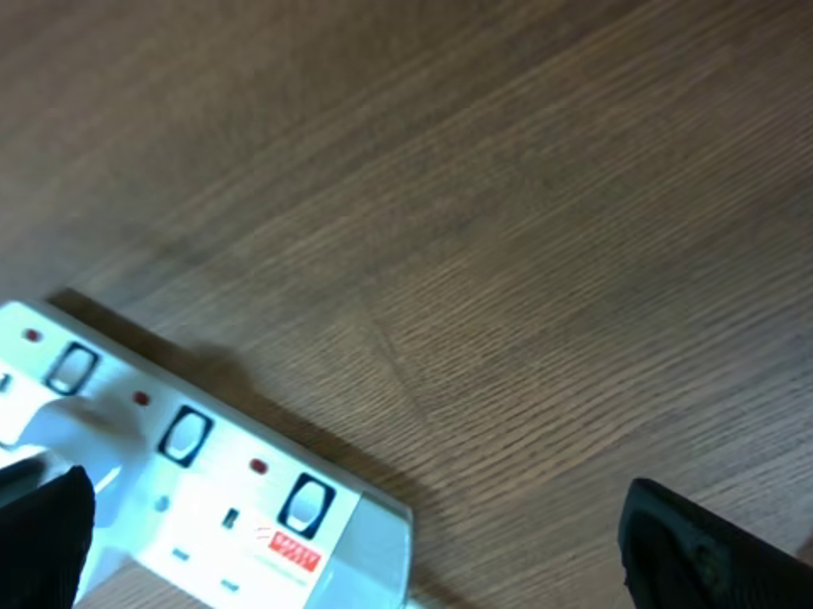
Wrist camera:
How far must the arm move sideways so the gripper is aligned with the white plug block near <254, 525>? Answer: left: 1.5 inches
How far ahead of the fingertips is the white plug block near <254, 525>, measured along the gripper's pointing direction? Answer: 3.2 inches
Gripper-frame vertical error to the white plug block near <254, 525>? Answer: down: 3.6 inches
